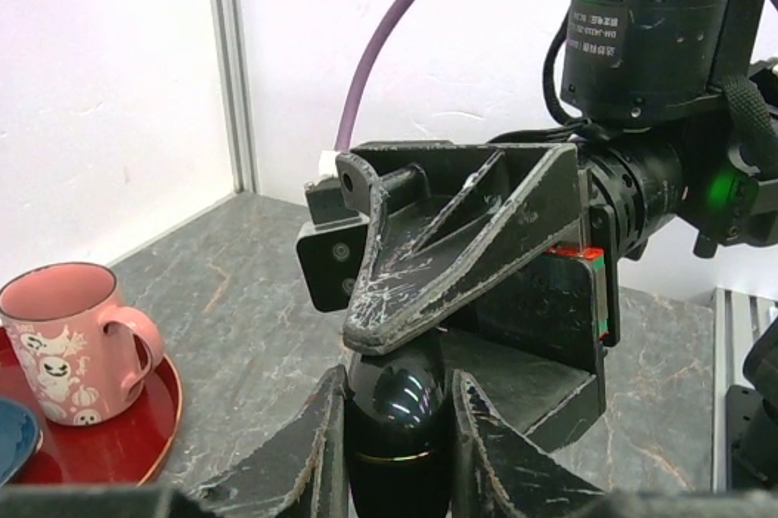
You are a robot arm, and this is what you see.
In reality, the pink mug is 10.4 cm wide.
